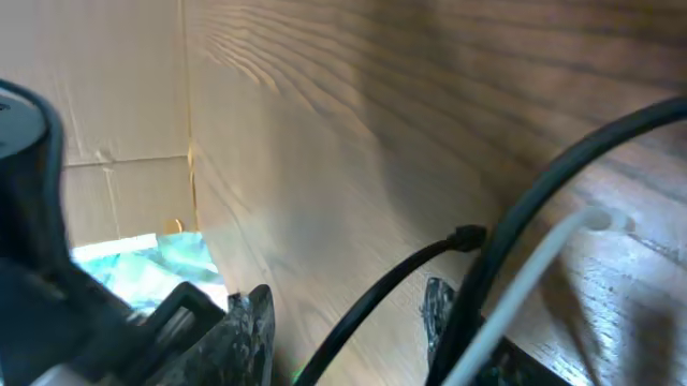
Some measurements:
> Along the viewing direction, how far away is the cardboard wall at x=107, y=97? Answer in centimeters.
I'd estimate 73.5 cm.
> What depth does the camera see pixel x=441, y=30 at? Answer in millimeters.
Its depth is about 174 mm.
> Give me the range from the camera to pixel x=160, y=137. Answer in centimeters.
Approximately 81.8 cm.
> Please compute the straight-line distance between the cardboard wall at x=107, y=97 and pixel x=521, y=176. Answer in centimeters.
It's about 84.2 cm.
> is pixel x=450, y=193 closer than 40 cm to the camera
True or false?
true
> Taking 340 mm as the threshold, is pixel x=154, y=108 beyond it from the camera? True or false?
true
